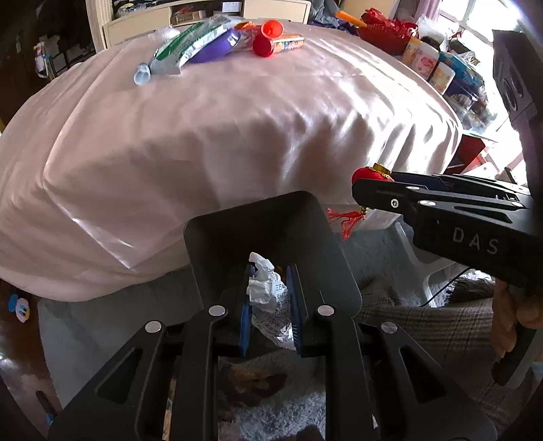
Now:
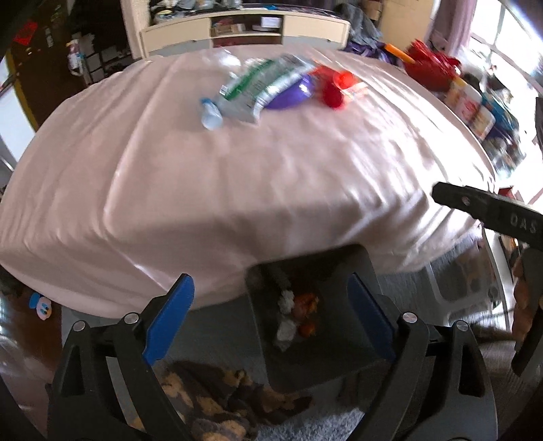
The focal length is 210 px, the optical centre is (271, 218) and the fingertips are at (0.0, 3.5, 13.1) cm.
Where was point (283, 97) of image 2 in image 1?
[209, 50]
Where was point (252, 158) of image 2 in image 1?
[169, 97]
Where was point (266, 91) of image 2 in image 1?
[192, 46]
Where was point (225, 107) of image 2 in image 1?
[155, 66]
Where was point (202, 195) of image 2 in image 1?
[120, 132]
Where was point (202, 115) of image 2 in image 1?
[135, 74]
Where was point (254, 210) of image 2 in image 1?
[161, 135]
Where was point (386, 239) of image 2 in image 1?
[333, 182]
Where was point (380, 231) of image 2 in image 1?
[321, 168]
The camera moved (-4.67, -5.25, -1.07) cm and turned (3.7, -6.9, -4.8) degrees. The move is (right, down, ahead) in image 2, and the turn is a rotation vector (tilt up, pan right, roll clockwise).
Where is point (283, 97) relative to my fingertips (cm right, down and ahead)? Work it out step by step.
Same point in image 1: (209, 50)
Lens distortion: too large to triangulate
Depth by eye ≈ 20.7 cm
Right of the camera ≈ 1.3 cm
Down from the camera ≈ -13.6 cm
From the fingertips = (right, down, depth) - fingertips = (1.3, -13.6, 20.7) - (0.0, 3.5, 13.1) = (1.3, -17.1, 7.6) cm
Between the fingers? no
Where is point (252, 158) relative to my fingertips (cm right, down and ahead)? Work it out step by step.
Same point in image 1: (169, 97)
Lens distortion: too large to triangulate
Depth by eye ≈ 17.5 cm
Right of the camera ≈ -1.7 cm
Down from the camera ≈ -5.2 cm
From the fingertips = (right, down, depth) - fingertips = (-1.7, -5.2, 17.5) - (0.0, 3.5, 13.1) = (-1.7, -8.7, 4.4) cm
Between the fingers? no
